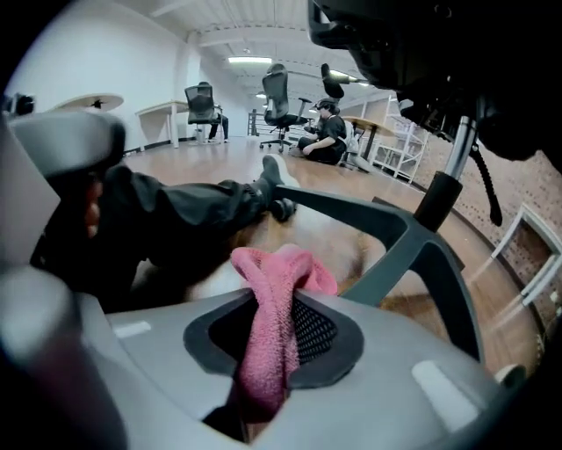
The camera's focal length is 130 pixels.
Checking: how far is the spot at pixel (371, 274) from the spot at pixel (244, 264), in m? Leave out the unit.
0.120
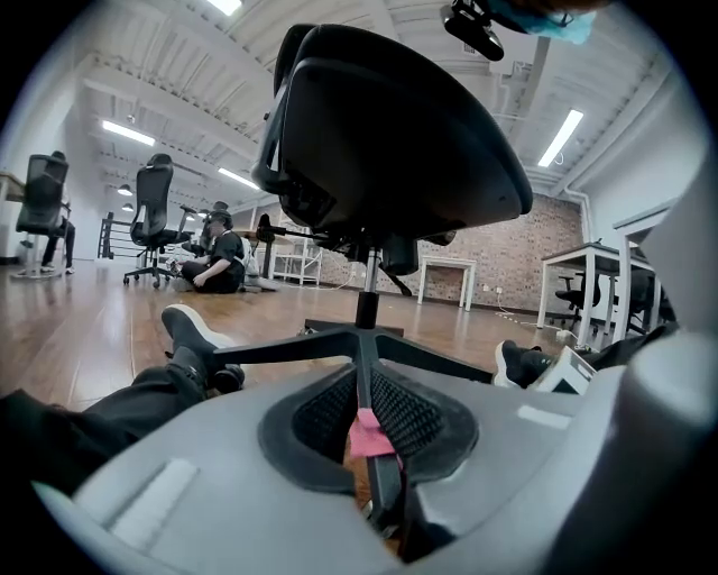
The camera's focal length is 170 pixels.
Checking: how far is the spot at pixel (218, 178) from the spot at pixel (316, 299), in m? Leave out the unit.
4.825
